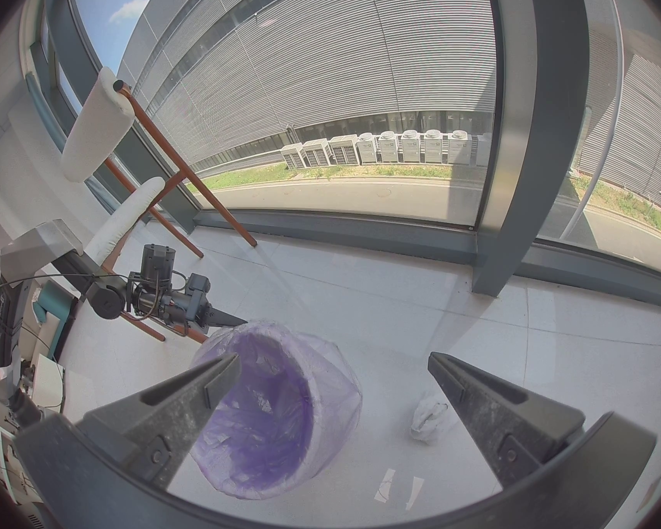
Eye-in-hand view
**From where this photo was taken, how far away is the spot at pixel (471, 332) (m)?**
~0.369 m

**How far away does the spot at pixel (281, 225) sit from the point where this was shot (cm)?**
~71.3 cm

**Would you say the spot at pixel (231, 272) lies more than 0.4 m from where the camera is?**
yes

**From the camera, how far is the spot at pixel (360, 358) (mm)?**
~424 mm

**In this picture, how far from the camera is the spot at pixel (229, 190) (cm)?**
~80.9 cm

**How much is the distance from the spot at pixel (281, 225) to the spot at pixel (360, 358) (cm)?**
~51.7 cm

